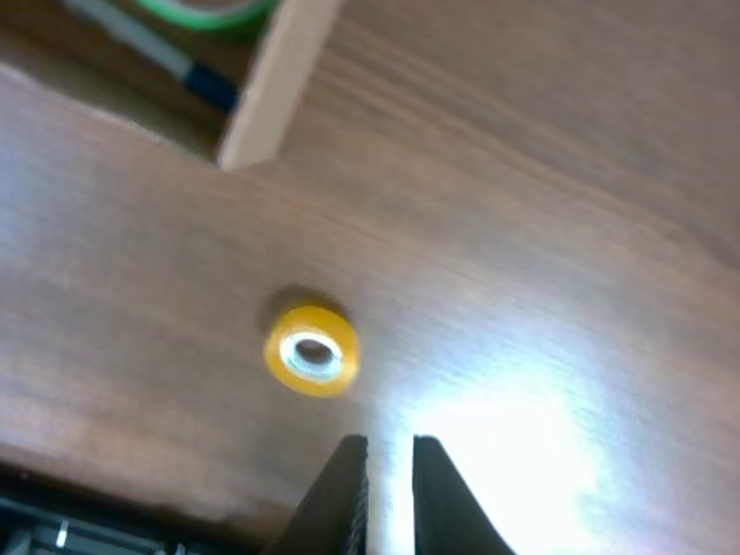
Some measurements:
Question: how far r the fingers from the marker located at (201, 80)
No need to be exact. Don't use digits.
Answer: Ten inches

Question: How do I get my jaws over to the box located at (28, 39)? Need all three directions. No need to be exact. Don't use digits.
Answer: Eight inches left, three inches up and nine inches forward

